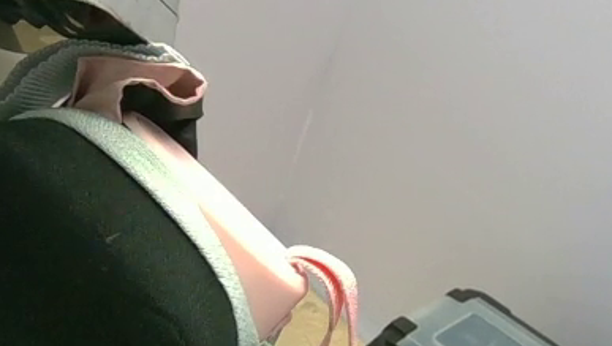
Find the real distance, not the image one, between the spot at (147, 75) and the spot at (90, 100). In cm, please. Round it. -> approximately 1 cm
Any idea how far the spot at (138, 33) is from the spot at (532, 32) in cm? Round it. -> approximately 64 cm
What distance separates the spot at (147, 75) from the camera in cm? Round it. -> approximately 13 cm
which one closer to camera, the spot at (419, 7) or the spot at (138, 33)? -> the spot at (138, 33)
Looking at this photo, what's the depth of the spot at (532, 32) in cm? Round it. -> approximately 70 cm
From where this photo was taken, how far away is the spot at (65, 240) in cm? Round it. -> approximately 11 cm
